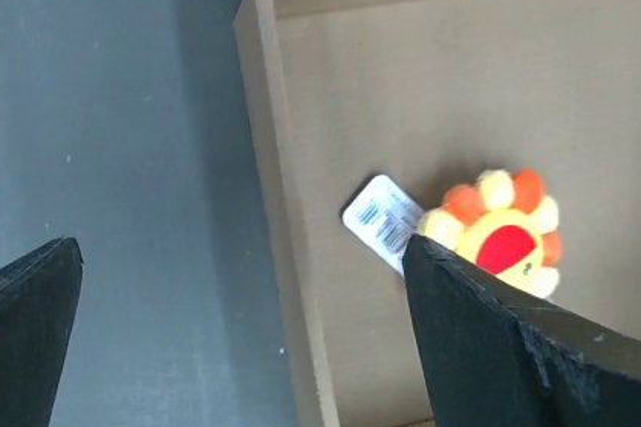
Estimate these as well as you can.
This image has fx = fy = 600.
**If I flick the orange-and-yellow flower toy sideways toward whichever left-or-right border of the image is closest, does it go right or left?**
right

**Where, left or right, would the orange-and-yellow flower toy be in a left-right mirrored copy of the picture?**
left

